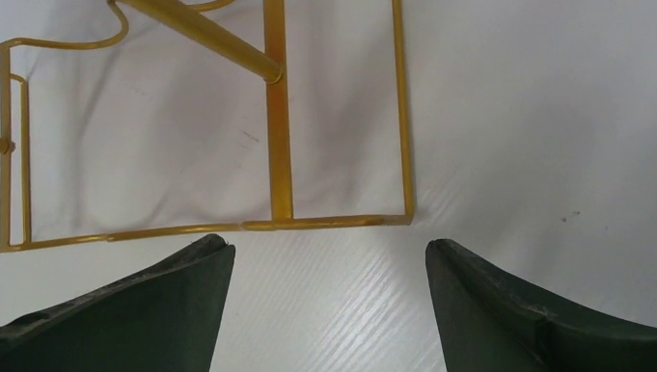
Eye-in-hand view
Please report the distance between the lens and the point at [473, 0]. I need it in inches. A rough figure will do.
8 in.
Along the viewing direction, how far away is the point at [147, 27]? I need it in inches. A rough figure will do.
12 in.
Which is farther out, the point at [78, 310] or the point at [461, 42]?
The point at [461, 42].
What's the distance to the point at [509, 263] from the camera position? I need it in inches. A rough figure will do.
8 in.
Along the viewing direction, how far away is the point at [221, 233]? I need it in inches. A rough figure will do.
11 in.
